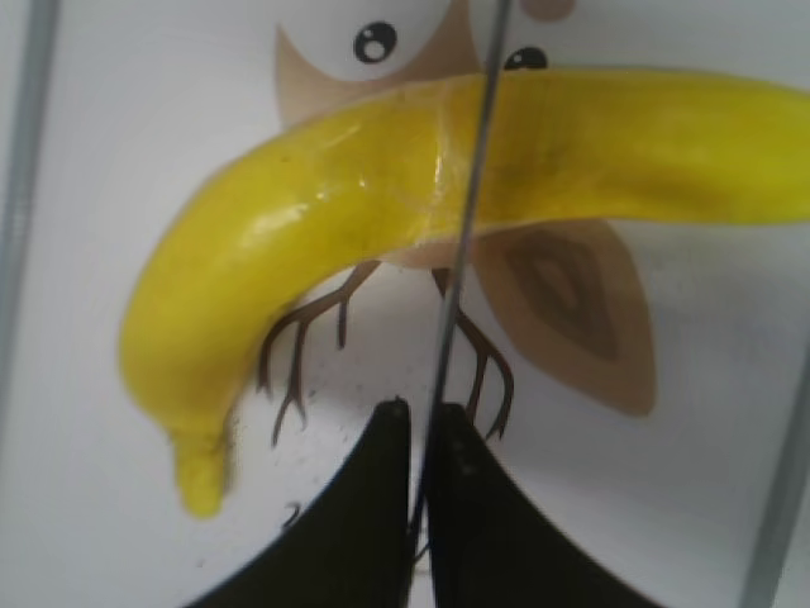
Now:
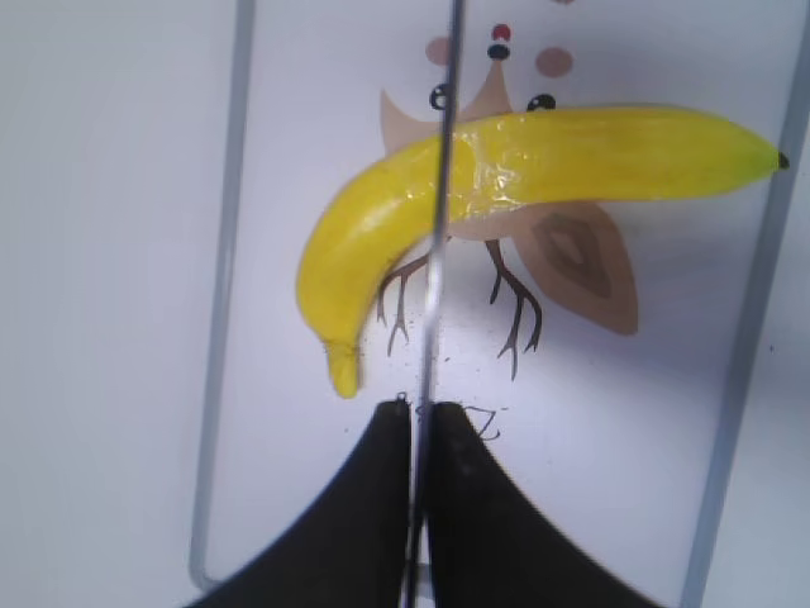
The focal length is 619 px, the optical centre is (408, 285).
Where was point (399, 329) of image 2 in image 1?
[292, 406]
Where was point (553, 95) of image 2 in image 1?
[544, 49]
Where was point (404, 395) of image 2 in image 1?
[302, 504]
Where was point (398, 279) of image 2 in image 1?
[293, 326]
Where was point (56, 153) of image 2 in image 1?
out of view
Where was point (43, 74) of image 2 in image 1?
out of view
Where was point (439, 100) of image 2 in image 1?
[370, 48]
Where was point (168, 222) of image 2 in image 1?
out of view
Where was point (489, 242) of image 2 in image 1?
[437, 271]
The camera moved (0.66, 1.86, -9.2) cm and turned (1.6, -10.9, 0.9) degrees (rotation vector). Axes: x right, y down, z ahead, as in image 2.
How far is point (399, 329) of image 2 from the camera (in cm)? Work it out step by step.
Match in image 1: (292, 406)
Lens distortion: small
With the camera's turn undone = (292, 406) rotated by (-1.6, 10.9, -0.9) degrees = (413, 423)
Shift in y = 423 - 329 = 94 px
Pixels from centre = 423 - 285 = 138 px
Depth = (focal length * move down - pixels from centre * move ahead) / shift = (619 * 1.86 - 138 * (-9.2)) / 94 = (1151.34 - (-1269.6)) / 94 = 2420.94 / 94 = 25.8 cm
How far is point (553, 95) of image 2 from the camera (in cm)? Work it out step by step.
Match in image 1: (544, 49)
Lens distortion: small
With the camera's turn undone = (544, 49) rotated by (-1.6, 10.9, -0.9) degrees = (668, 52)
Shift in x = 668 - 553 = 115 px
Pixels from centre = 668 - 408 = 260 px
Depth = (focal length * move right - pixels from centre * move ahead) / shift = (619 * 0.66 - 260 * (-9.2)) / 115 = (408.54 - (-2392)) / 115 = 2800.54 / 115 = 24.4 cm
